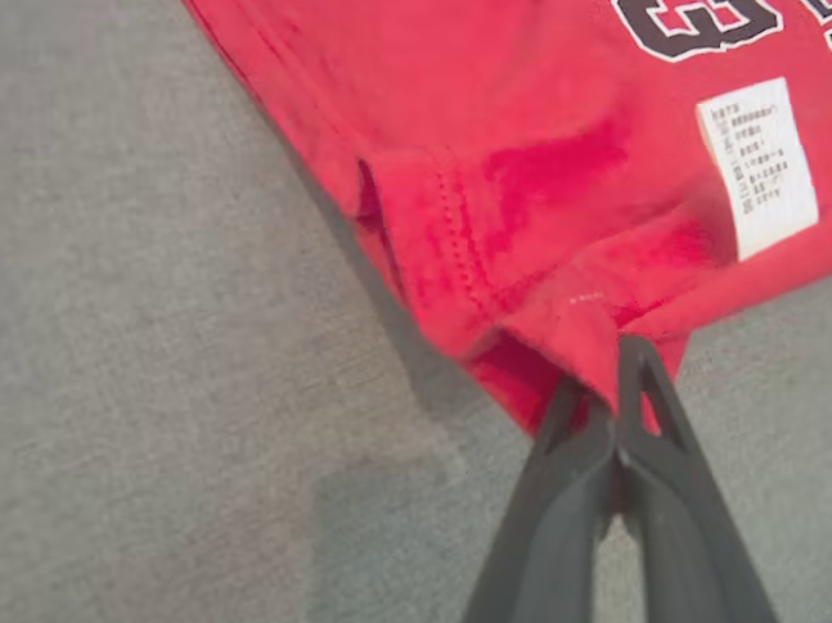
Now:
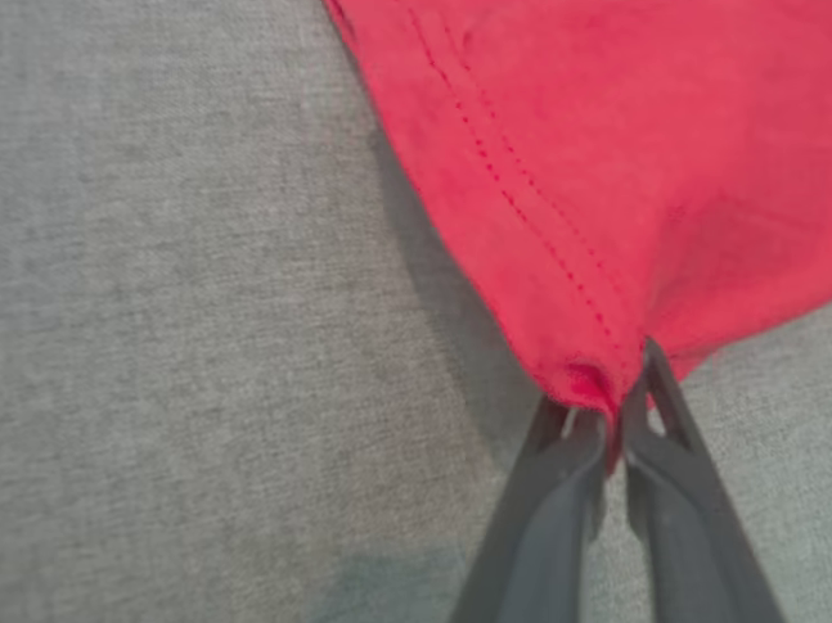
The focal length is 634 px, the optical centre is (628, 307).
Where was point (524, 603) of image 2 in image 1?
on the gripper
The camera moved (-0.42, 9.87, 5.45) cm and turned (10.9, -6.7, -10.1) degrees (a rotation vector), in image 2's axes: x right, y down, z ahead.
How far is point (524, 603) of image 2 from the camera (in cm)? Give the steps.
Match in image 1: it moves with the camera, so can't triangulate
Estimated depth ≈ 6.1 cm
